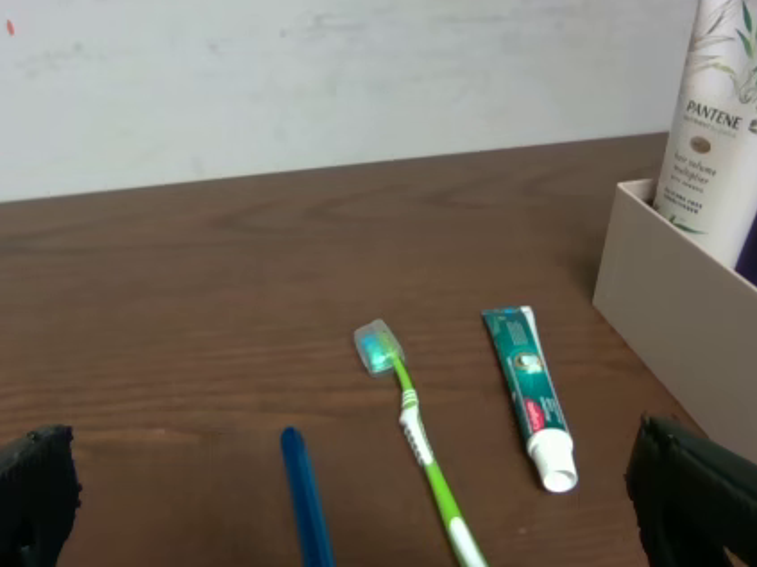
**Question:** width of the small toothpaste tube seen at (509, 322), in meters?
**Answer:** 0.02 meters

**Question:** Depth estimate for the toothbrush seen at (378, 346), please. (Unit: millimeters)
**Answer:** 363 millimeters

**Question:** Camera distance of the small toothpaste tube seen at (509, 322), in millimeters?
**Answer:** 367 millimeters

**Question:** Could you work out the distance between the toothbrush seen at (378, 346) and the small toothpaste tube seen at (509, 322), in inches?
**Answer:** 3 inches

